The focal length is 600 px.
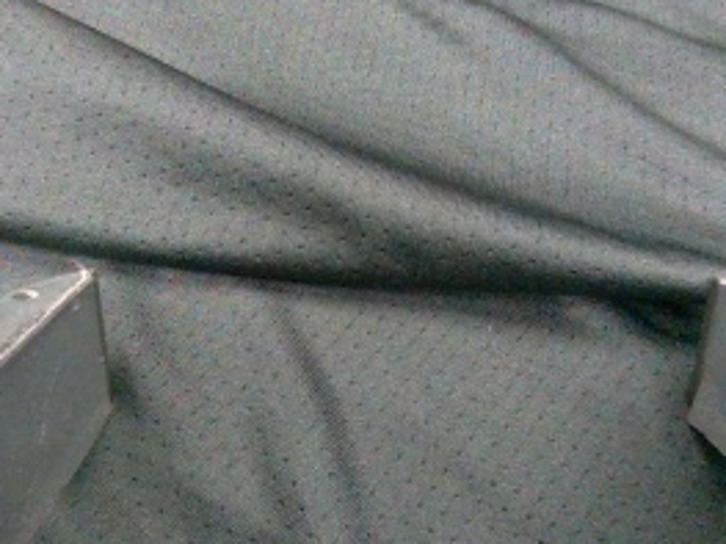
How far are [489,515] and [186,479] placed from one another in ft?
0.170

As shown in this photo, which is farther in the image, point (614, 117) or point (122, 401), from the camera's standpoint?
point (614, 117)

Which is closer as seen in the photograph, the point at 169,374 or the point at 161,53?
the point at 169,374

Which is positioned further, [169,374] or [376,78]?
[376,78]

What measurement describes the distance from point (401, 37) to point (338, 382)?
0.108 m

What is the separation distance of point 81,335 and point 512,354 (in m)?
0.080

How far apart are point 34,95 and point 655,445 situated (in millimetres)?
161

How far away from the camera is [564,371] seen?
0.118 meters

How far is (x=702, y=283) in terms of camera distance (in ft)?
0.388

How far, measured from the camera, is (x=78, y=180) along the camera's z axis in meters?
0.138

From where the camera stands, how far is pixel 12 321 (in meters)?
0.072

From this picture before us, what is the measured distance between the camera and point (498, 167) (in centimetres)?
14.4

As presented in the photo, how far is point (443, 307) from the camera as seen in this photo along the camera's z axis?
13.2cm

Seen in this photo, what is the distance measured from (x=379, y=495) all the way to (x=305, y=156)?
0.243 ft

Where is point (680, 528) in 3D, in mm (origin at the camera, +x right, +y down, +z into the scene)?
(50, 41, 97)

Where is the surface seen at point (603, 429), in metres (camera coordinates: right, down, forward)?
(0.042, 0.028, 0.108)

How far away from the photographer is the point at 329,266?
0.428 feet

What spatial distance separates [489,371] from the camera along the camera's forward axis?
0.120 m

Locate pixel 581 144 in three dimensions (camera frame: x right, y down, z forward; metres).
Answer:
(0.055, -0.032, 0.151)

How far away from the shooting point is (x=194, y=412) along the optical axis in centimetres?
11.3
